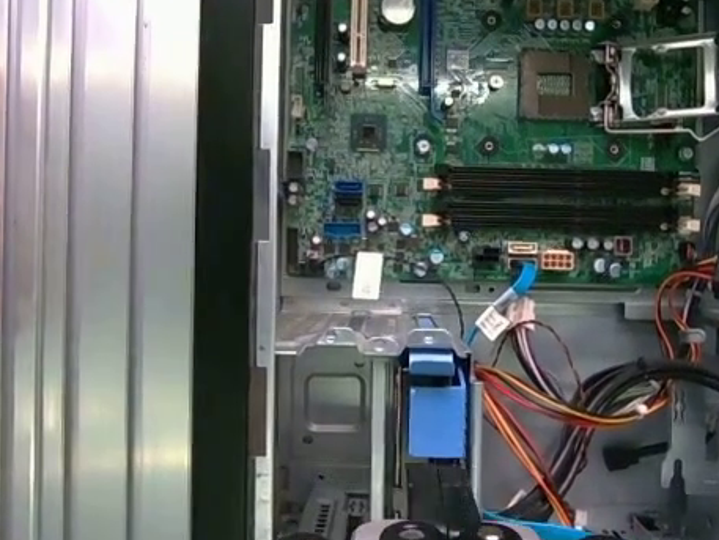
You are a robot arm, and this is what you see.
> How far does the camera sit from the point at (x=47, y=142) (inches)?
15.5 in.
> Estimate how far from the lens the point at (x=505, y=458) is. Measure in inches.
15.1 in.
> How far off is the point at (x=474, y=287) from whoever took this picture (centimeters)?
37.4 cm.
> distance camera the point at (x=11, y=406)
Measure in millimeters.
402 mm.
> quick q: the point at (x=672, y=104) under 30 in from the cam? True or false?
True.
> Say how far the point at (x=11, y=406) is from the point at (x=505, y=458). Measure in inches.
12.2 in.
